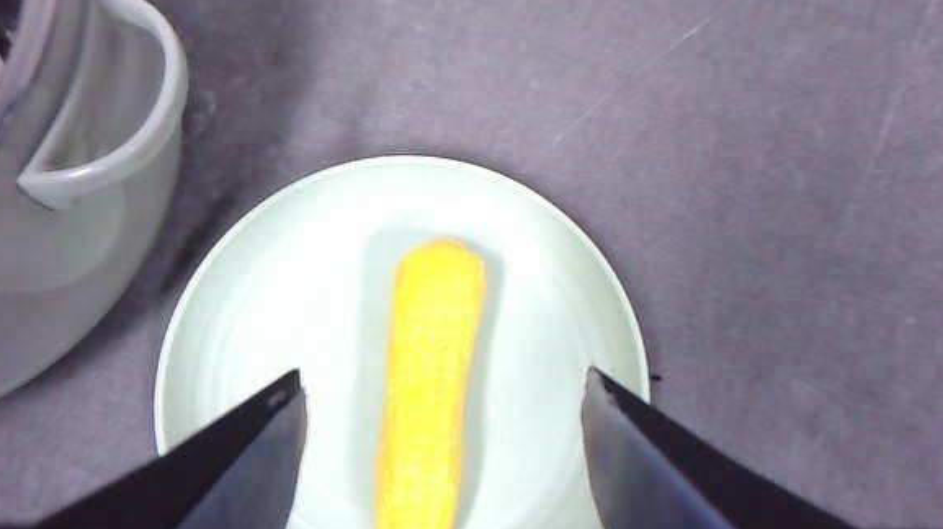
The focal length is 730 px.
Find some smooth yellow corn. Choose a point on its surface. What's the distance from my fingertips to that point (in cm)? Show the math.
Where the fingertips would meet: at (447, 387), depth ≈ 13.4 cm
Smooth yellow corn: at (440, 281), depth ≈ 30.1 cm
Forward = object depth - fingertip depth = 30.1 - 13.4 = 16.7 cm
Right of the fingertips ≈ -0.3 cm
Down from the fingertips ≈ -1.1 cm
Straight-line distance = sqrt(forward^2 + right^2 + down^2) = sqrt(16.7^2 + (-0.3)^2 + (-1.1)^2) = 16.7 cm
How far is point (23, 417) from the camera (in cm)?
32.1
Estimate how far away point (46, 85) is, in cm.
22.4
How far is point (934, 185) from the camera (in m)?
0.364
